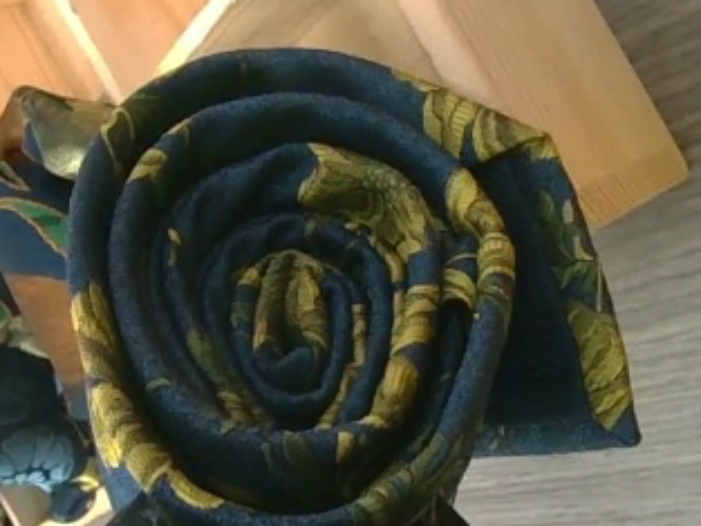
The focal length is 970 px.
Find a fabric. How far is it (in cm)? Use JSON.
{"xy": [346, 310], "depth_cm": 13.5}
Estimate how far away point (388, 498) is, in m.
0.117
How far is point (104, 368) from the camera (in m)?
0.123
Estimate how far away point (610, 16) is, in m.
0.191
